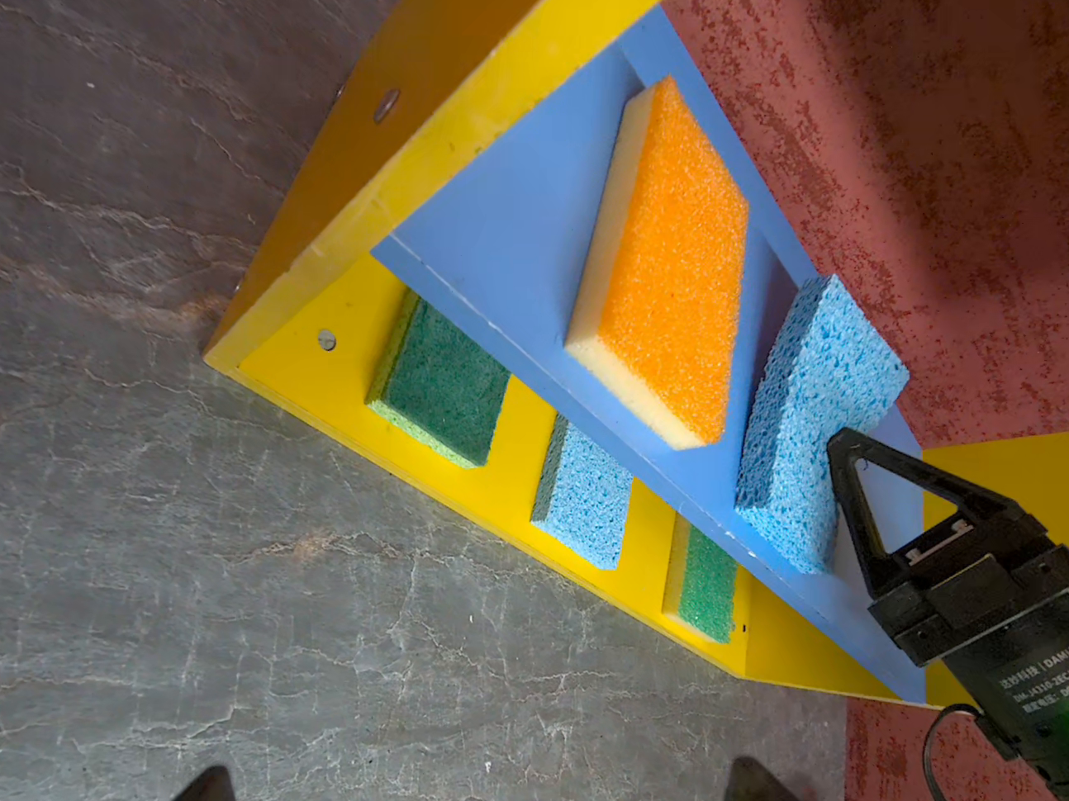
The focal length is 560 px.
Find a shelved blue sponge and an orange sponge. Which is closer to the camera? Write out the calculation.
Shelved blue sponge: pixel (836, 376), depth ≈ 27.7 cm
Orange sponge: pixel (654, 324), depth ≈ 18.9 cm
Compare the depths: 18.9 < 27.7
Answer: orange sponge
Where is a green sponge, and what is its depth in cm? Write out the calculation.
Position in the image: (439, 383)
Edges: (388, 349), (497, 419)
Size in pixels = √((497 − 388)² + (419 − 349)²) = 130 px
Actual size ≈ 7.1 cm
Depth = focal length × actual size ÷ size in pixels = 560 × 7.1 ÷ 130 = 30.6 cm
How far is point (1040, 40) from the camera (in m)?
0.327
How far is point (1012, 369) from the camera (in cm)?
55.7
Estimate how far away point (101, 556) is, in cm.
21.8
